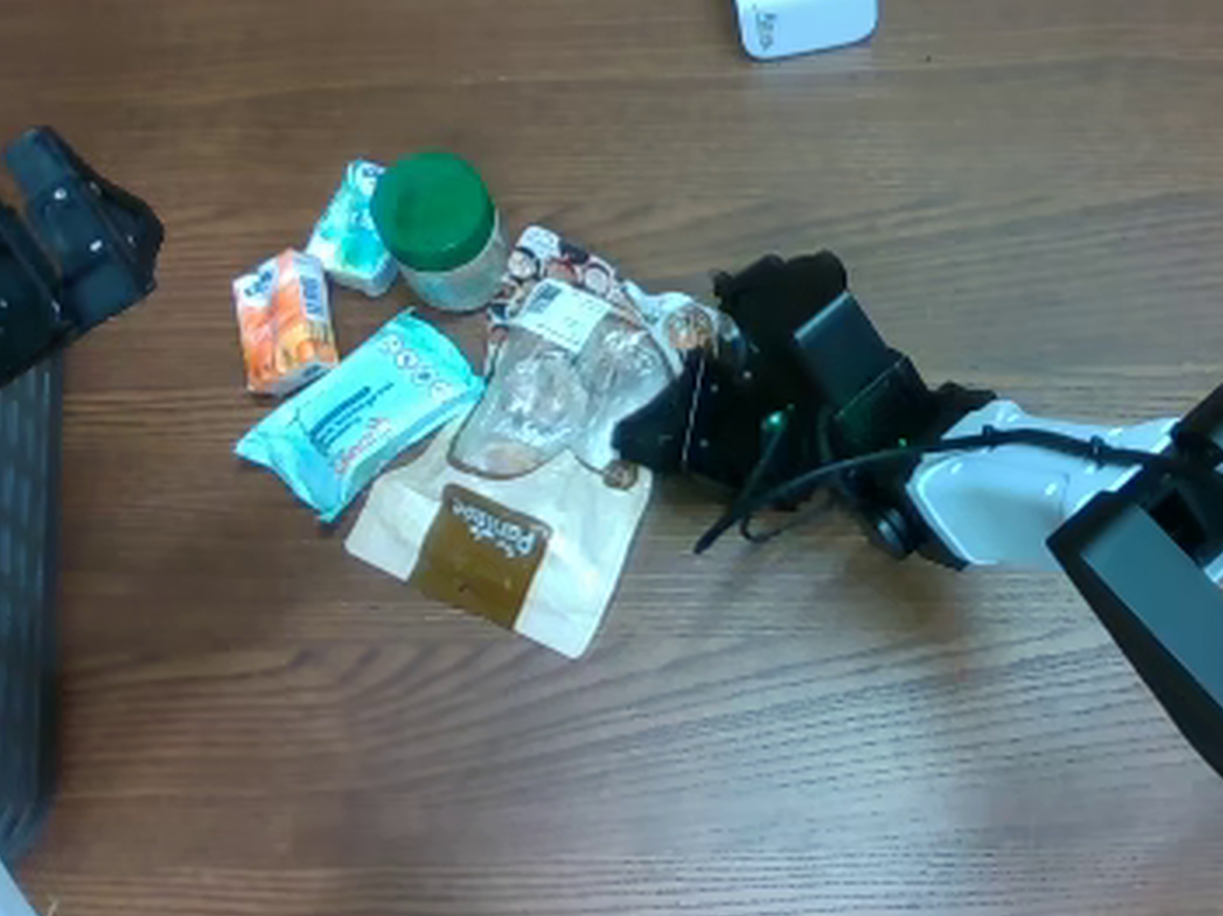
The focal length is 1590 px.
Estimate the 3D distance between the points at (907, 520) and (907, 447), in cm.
3.5
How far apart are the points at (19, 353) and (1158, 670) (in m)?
0.398
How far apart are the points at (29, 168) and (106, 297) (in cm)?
5.2
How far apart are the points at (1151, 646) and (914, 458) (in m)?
0.221
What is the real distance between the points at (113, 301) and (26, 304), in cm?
2.9
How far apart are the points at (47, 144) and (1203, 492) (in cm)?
42.2
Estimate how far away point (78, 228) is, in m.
0.543
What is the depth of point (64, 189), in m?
0.542
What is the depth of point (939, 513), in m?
0.717
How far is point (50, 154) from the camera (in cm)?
54.7
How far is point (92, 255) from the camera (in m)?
0.545
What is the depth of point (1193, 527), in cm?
57.4
